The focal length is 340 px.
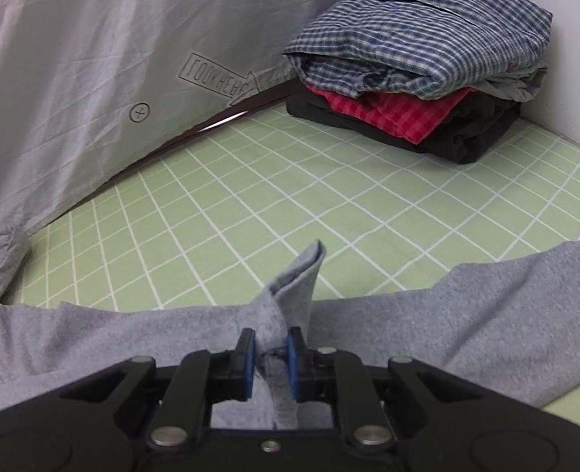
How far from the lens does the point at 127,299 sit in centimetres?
27.6

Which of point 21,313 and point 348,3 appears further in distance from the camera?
point 348,3

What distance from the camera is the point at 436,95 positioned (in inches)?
9.91

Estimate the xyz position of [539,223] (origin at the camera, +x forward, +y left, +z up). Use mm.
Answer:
(257, -228, 14)

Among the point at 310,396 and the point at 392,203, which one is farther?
the point at 392,203

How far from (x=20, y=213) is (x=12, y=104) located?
15.9 centimetres

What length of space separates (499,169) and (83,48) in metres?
0.52

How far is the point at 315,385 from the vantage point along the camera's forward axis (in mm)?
89

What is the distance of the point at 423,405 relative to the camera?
6.2 centimetres

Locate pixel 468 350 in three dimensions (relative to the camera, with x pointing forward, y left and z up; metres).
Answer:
(0.186, -0.111, -0.069)

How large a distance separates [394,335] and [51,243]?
414 mm

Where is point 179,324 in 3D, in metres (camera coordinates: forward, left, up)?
(0.238, 0.080, -0.064)

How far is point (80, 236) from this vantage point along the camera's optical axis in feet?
1.21

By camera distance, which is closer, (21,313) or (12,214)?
(21,313)

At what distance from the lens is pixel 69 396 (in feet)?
0.20

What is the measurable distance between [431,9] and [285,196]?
261 mm

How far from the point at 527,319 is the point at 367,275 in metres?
0.12

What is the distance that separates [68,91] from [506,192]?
0.53 m

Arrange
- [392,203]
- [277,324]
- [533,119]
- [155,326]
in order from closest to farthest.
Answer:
[277,324] → [155,326] → [392,203] → [533,119]

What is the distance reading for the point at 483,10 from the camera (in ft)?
0.91

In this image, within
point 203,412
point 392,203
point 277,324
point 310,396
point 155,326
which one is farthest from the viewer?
point 392,203

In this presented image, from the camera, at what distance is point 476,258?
0.801 ft

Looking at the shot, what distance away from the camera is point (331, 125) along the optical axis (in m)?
0.45
